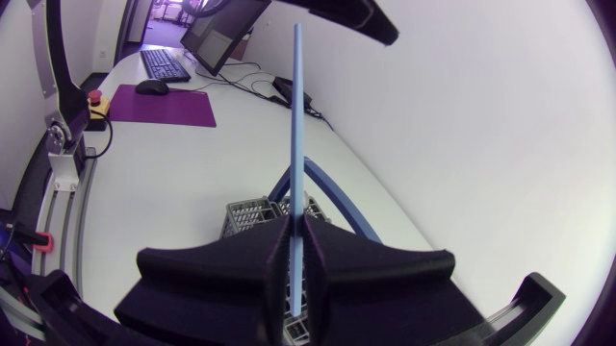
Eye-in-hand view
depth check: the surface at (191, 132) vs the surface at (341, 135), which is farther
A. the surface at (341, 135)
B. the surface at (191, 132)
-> A
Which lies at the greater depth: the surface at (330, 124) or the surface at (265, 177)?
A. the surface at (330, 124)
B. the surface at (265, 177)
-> A
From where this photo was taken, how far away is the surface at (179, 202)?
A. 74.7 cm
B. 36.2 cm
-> B
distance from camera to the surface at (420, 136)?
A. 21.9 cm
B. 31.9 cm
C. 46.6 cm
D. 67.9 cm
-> D
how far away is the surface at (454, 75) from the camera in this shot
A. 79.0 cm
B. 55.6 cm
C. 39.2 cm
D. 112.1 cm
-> B
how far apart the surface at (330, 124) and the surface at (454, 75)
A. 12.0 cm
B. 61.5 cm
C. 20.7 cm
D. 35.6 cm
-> B
